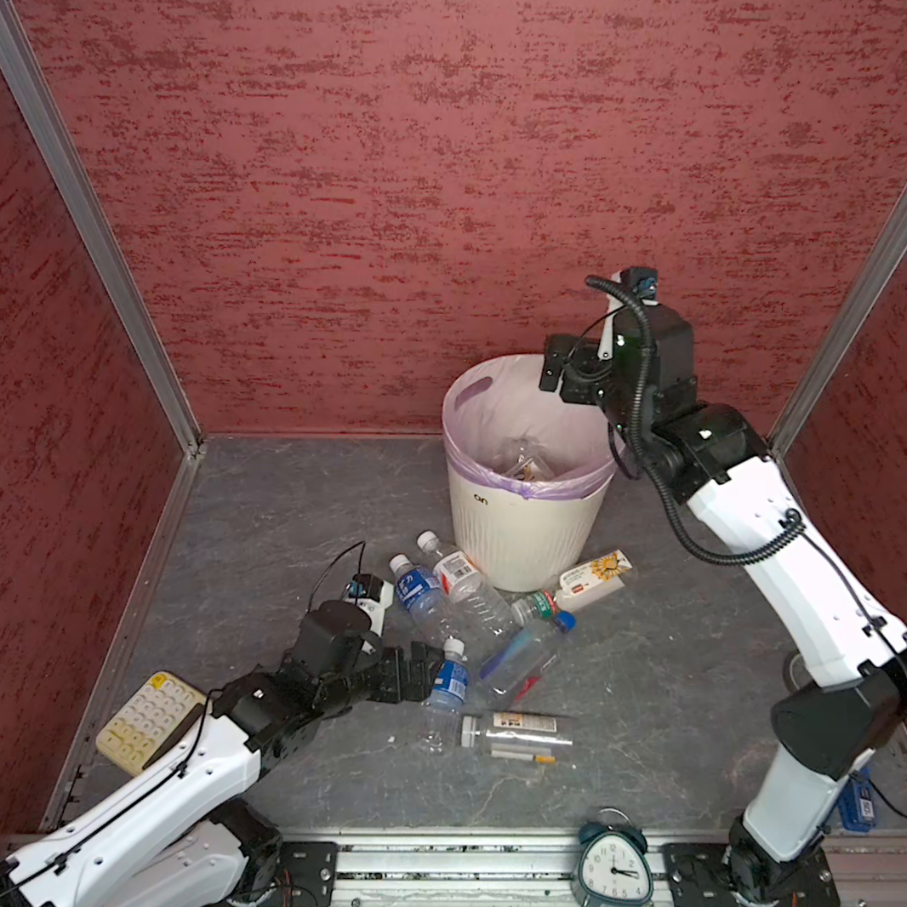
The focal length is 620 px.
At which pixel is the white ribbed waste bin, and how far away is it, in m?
(532, 545), 0.902 m
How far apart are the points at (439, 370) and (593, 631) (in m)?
0.534
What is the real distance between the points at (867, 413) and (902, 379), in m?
0.092
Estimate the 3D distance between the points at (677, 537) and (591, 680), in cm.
48.8
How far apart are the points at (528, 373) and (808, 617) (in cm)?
57.2
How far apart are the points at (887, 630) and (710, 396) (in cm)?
80.6
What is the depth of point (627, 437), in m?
0.586
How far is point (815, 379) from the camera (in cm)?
112.5
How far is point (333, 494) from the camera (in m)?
1.153
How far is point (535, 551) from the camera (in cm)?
91.1
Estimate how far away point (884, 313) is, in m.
0.972
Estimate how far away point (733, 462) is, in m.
0.509
